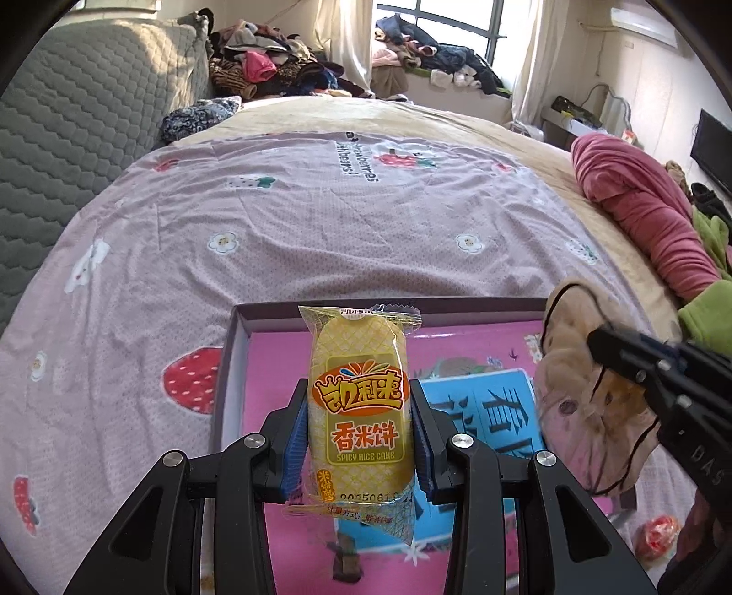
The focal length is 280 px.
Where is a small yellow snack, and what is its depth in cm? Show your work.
Pixel: (359, 420)
Opposite edges: (308, 405), (410, 407)
Apparent size = √((410 - 308)² + (407 - 405)²) = 102 px
Physical size ≈ 3.8 cm
Depth = focal length × physical size / apparent size = 280 × 3.8 / 102 = 10.4 cm
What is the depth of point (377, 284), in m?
0.246
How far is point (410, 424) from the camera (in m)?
0.096
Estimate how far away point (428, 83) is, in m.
1.775
